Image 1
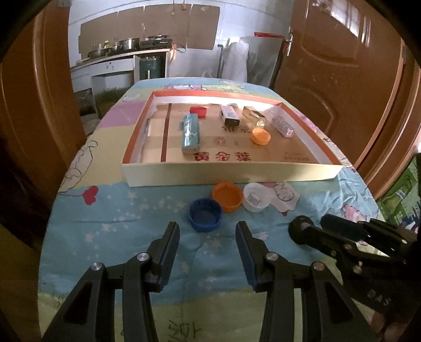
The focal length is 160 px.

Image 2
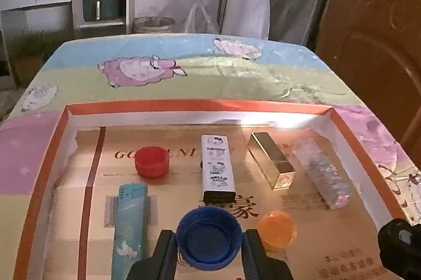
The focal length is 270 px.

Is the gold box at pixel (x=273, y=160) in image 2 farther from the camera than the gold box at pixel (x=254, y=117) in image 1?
no
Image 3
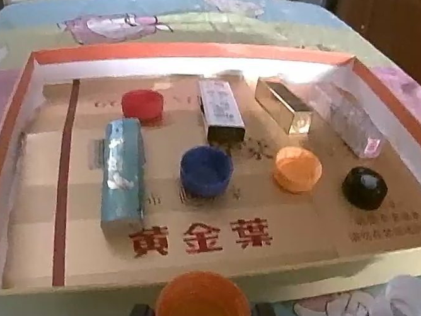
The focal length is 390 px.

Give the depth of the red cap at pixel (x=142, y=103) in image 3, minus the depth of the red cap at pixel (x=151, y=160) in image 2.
36 millimeters
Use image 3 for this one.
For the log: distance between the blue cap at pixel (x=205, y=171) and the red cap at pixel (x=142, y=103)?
79 millimeters
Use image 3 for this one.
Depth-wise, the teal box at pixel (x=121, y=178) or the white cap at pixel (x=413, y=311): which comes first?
the white cap
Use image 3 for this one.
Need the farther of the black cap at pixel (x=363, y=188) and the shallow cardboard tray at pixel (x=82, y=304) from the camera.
the black cap
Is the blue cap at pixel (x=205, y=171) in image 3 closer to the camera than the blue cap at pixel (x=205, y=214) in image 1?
no
